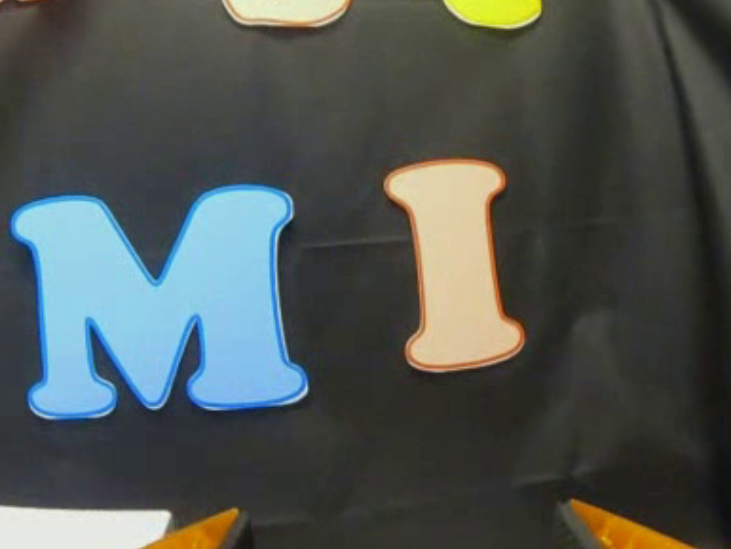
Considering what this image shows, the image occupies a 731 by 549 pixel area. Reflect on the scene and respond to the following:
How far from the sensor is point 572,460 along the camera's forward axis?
781mm

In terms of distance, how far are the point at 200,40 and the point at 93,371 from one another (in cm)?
49.0

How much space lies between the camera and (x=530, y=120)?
32.58 inches

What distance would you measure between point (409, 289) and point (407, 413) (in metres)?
0.178

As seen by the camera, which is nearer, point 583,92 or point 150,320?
point 150,320

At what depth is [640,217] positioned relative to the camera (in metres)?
0.814

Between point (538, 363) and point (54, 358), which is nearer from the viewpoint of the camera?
point (54, 358)

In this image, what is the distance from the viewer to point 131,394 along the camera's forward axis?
2.208 feet

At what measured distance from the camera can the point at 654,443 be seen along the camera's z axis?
2.516 feet

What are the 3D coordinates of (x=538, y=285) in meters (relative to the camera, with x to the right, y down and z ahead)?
(0.236, 0.019, 0.809)

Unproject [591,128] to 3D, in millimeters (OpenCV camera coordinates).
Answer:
(333, -245, 833)

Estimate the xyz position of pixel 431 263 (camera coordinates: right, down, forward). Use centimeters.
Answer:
(8.5, -1.6, 77.4)

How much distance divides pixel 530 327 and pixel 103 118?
637 millimetres

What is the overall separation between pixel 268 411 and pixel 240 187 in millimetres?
310

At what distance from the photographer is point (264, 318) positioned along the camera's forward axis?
72.0 cm

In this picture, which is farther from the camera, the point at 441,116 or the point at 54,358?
the point at 441,116

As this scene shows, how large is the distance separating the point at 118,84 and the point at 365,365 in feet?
1.670

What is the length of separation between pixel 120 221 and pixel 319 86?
32.2 cm

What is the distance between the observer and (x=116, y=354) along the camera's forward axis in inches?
26.48

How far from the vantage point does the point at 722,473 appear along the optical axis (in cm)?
71.2

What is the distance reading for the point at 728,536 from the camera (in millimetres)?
685
